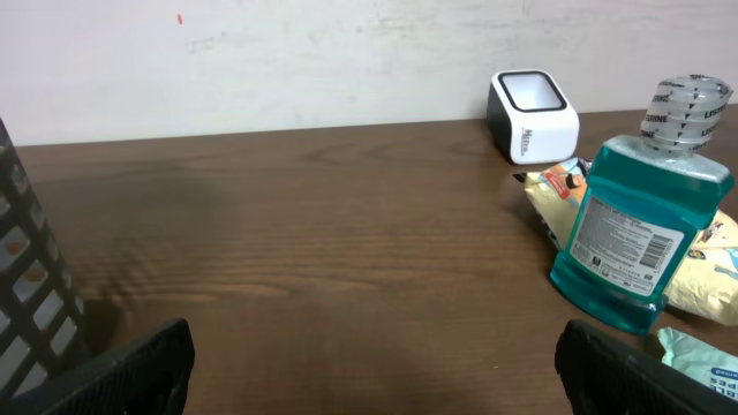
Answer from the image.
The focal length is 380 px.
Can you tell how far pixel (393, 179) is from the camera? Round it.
Somewhere near 18 inches.
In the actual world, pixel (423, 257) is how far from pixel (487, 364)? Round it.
About 4 inches.
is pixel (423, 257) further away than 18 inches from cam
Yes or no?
no
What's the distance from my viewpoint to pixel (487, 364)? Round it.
Pixel (487, 364) sits about 10 inches away.
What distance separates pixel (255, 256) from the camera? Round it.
14 inches.
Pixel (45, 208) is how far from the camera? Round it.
Close to 17 inches.
